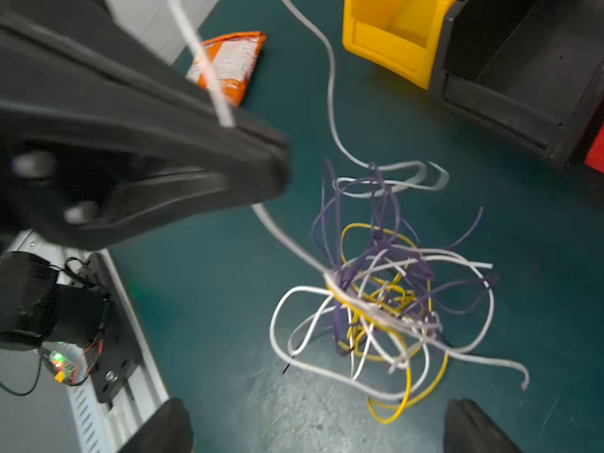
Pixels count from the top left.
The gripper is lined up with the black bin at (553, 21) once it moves 208 millimeters right and 90 millimeters up.
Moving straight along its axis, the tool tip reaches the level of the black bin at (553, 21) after 293 millimeters.
